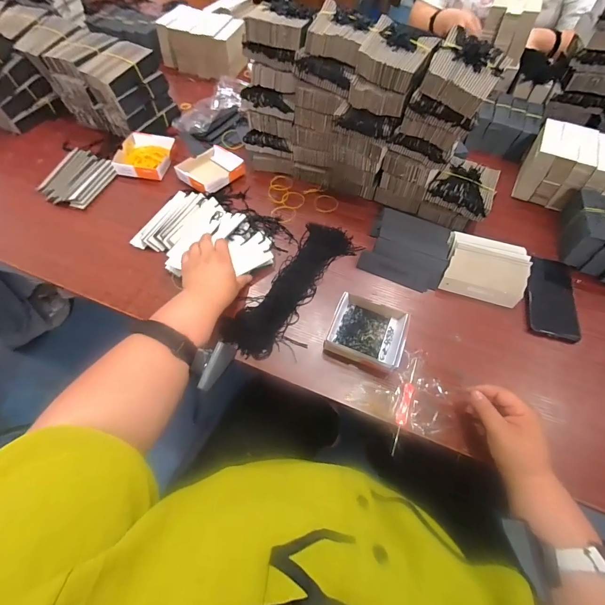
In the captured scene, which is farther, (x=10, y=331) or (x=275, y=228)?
(x=10, y=331)

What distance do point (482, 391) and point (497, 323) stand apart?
209 millimetres

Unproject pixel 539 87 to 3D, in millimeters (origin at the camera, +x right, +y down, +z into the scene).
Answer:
(548, -497, 779)

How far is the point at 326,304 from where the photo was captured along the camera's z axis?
1.894 feet

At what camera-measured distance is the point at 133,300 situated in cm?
57.5

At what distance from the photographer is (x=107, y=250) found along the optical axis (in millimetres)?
639

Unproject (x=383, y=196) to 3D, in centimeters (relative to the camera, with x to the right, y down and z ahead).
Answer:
(16.5, -21.7, 68.9)

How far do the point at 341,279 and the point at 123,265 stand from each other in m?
0.399

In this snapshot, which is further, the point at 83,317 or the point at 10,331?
the point at 83,317

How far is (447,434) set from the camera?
48.0 centimetres

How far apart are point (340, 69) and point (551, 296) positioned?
22.42 inches

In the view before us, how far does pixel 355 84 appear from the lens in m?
0.545

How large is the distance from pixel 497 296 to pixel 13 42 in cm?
113.7

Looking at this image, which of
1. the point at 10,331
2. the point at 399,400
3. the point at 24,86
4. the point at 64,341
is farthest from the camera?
the point at 64,341

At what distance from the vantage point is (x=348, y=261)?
62.9 centimetres

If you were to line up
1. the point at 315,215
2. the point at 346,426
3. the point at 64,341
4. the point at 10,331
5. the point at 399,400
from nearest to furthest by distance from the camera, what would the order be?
the point at 399,400 < the point at 346,426 < the point at 315,215 < the point at 10,331 < the point at 64,341

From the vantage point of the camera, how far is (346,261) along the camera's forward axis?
0.628 m

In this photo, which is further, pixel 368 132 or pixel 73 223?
pixel 73 223

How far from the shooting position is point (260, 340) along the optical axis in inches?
21.08

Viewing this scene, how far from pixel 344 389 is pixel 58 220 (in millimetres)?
640

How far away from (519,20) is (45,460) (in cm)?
109.4

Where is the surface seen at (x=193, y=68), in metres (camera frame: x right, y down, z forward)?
(-0.309, -0.662, 0.954)

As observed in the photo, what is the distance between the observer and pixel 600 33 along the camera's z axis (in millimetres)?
669
